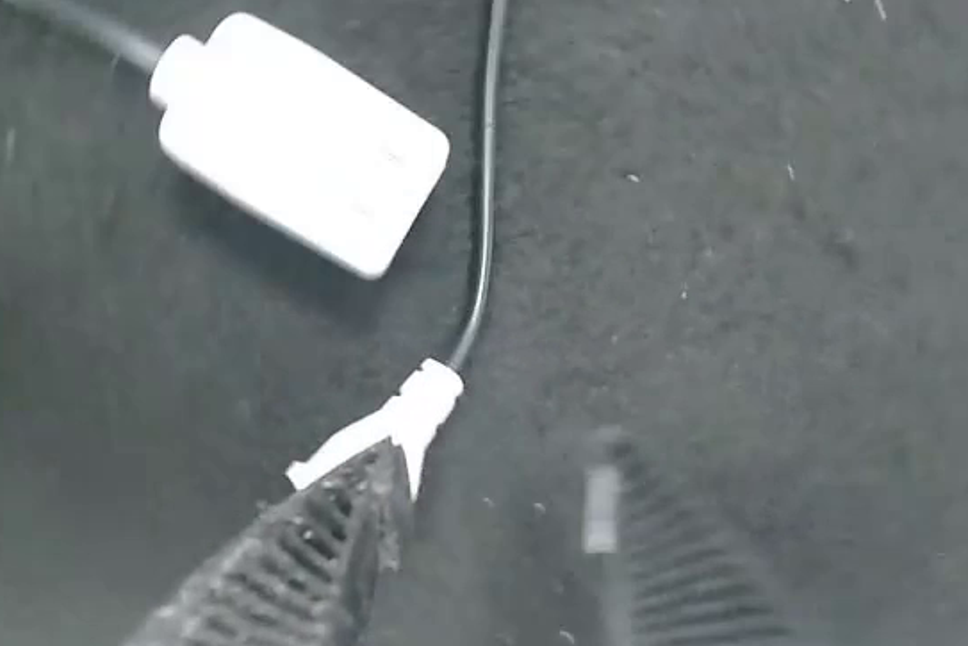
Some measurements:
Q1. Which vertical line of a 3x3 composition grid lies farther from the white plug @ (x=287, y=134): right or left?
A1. right

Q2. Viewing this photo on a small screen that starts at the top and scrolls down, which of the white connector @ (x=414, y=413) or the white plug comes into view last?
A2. the white connector

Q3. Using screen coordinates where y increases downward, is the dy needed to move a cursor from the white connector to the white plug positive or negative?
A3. negative

